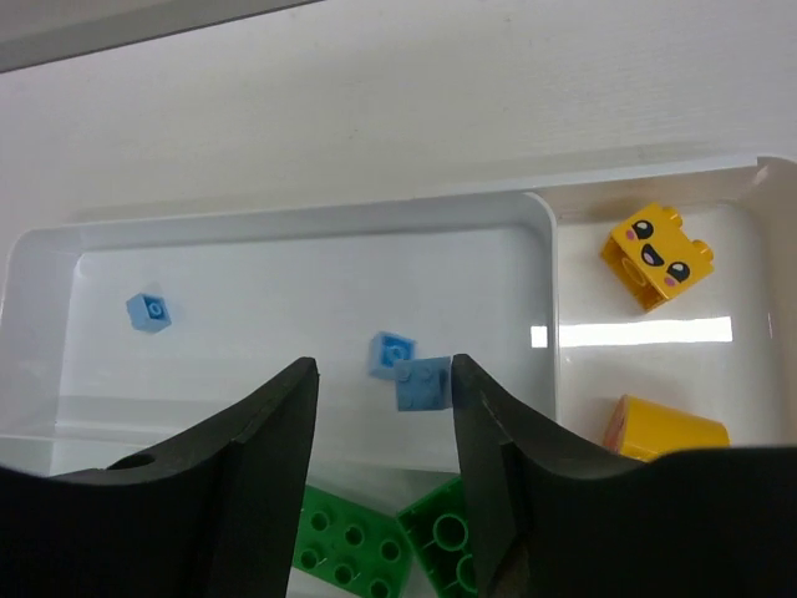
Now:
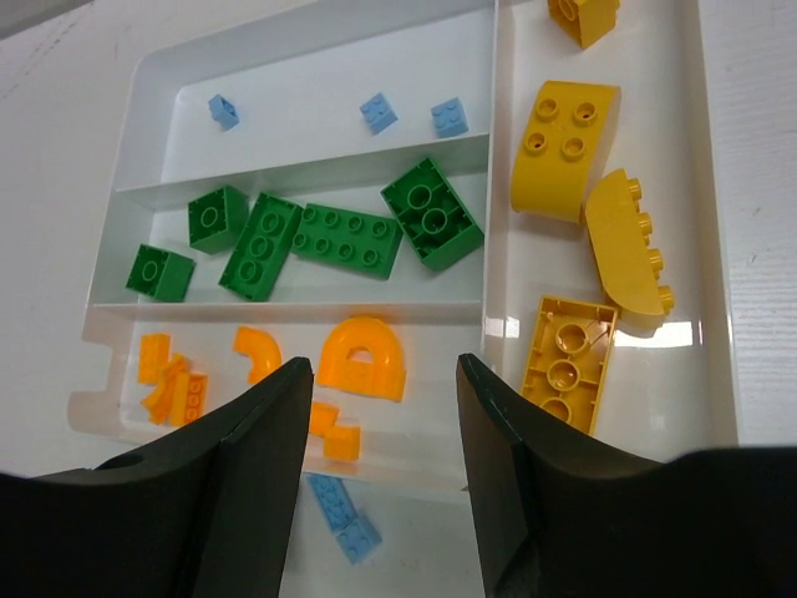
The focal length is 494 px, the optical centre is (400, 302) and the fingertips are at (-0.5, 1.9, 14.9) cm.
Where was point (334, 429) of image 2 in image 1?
out of view
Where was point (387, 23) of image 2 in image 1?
[382, 226]
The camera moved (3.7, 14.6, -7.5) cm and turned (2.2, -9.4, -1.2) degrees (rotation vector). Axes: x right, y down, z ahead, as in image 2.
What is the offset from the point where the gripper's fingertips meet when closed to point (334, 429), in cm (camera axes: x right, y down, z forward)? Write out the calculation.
Same point in image 1: out of view, so can't triangulate
Depth ≈ 25.3 cm
Right of the camera = (x - centre x) * depth / focal length = (334 - 400) * 25.3 / 494 = -3.4 cm
Down from the camera = (y - centre y) * depth / focal length = (429 - 302) * 25.3 / 494 = 6.5 cm
Offset = (right, down, depth) - fingertips = (-3.4, 6.5, 25.3) - (-0.5, 1.9, 14.9) = (-2.9, 4.6, 10.4) cm
If I closed now, would that point be between the fingertips? no
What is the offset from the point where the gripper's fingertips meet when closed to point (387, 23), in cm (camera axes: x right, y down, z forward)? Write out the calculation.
Same point in image 1: (382, 226)
Lens distortion: small
Corrected for the turn = (382, 226) rotated by (-2.2, 9.4, 1.2) degrees = (465, 245)
Disparity in y = 245 - 23 = 222 px
Pixels from centre = 245 - 302 = -57 px
Depth = (focal length * move down - pixels from centre * move ahead) / disparity = (494 * 14.6 - (-57) * (-7.5)) / 222 = (7212.4 - 427.5) / 222 = 6784.9 / 222 = 30.6 cm
Right of the camera ≈ -0.8 cm
Down from the camera ≈ -17.5 cm
Offset = (right, down, depth) - fingertips = (-0.8, -17.5, 30.6) - (-0.5, 1.9, 14.9) = (-0.3, -19.4, 15.7) cm
If I closed now, would that point be between the fingertips? no
